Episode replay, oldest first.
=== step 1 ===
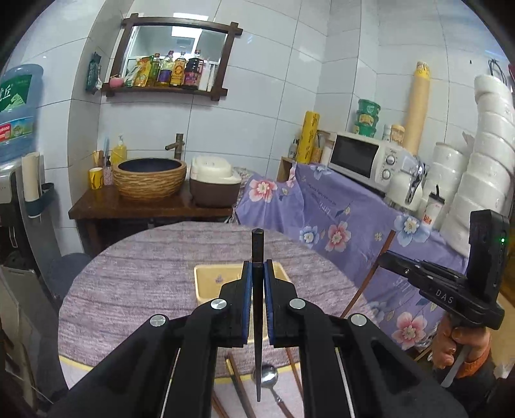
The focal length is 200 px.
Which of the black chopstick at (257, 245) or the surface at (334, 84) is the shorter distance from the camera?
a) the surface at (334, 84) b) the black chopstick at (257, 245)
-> b)
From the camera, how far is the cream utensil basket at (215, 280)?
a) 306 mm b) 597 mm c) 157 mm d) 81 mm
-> a)
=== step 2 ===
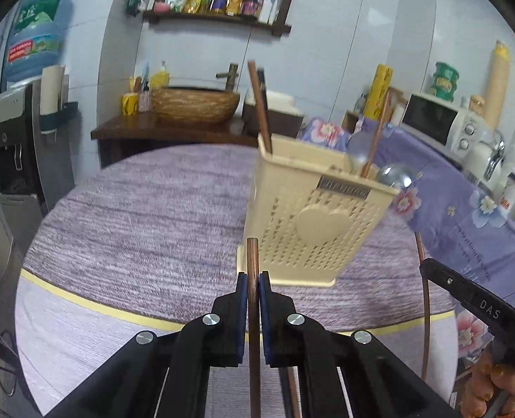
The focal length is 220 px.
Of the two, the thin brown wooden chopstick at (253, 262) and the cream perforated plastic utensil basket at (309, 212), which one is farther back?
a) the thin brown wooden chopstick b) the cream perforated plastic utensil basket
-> b)
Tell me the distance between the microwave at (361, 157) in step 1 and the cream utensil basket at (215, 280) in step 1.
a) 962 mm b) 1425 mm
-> a)
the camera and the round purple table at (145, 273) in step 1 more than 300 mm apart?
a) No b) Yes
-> b)
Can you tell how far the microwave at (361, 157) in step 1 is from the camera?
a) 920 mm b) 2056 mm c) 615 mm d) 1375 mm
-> a)
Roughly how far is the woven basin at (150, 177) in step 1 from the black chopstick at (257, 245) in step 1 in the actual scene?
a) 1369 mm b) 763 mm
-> b)
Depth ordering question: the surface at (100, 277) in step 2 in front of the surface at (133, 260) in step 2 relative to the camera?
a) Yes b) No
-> a)
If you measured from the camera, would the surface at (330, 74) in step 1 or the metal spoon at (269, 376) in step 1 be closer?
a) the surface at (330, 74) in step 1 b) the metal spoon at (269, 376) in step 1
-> b)
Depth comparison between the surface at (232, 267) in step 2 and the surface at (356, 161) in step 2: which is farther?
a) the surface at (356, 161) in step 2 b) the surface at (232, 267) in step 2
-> b)
